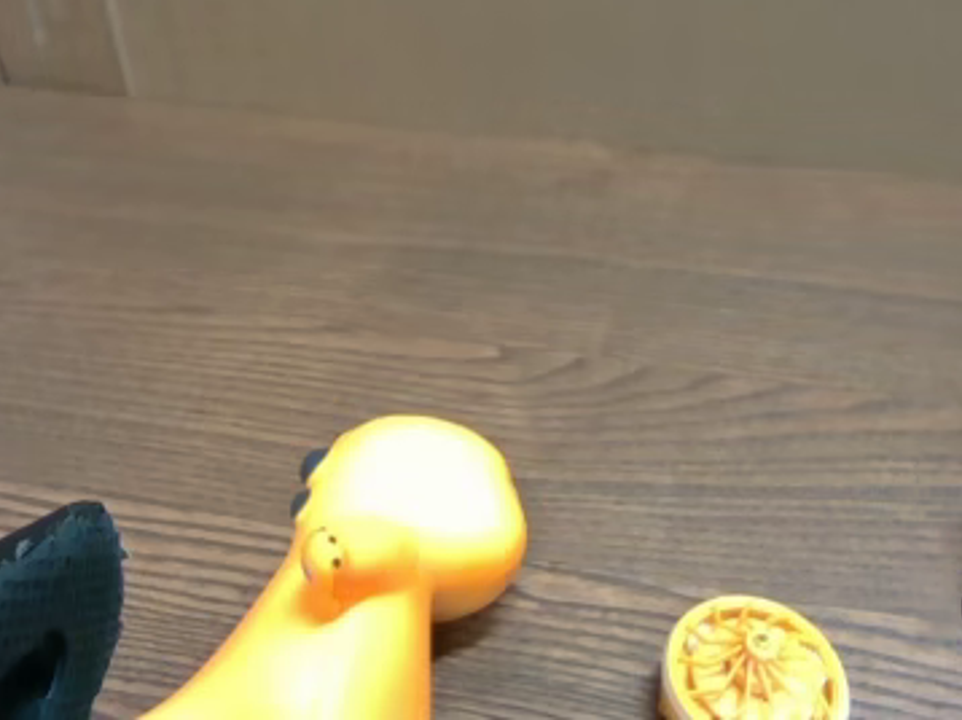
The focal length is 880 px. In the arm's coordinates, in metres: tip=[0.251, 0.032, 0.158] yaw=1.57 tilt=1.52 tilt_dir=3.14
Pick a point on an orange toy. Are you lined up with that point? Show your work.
Orange toy: at (407, 544)
Where the gripper would land, going straight down: below the image
Gap right in the image ≈ -0.032 m
Gap up in the image ≈ 0.096 m
Image right, in the arm's axes = (cos(yaw), sin(yaw)) = (cos(1.57), sin(1.57)) = (0.001, 1.000)
Image up, in the arm's axes = (-sin(yaw), cos(yaw)) = (-1.000, 0.001)
Move = gap right · image right + gap up · image up = -0.032 · (0.001, 1.000) + 0.096 · (-1.000, 0.001) = (-0.096, -0.032) m
Goal = tip + move = (0.251, 0.032) + (-0.096, -0.032) = (0.155, 0.000) m
Distance to move = √((-0.096)² + (-0.032)²) = 0.101 m
Lined up (within 0.02 m)? 0.101 ≥ 0.02, so no
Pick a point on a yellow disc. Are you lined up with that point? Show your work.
Yellow disc: at (748, 656)
Where the gripper would land, going straight down: below the image
Gap right in the image ≈ 0.065 m
Gap up in the image ≈ 0.093 m
Image right, in the arm's axes = (cos(yaw), sin(yaw)) = (cos(1.57), sin(1.57)) = (0.001, 1.000)
Image up, in the arm's axes = (-sin(yaw), cos(yaw)) = (-1.000, 0.001)
Move = gap right · image right + gap up · image up = 0.065 · (0.001, 1.000) + 0.093 · (-1.000, 0.001) = (-0.093, 0.065) m
Goal = tip + move = (0.251, 0.032) + (-0.093, 0.065) = (0.158, 0.097) m
Distance to move = √((-0.093)² + 0.065²) = 0.113 m
Lined up (within 0.02 m)? 0.113 ≥ 0.02, so no
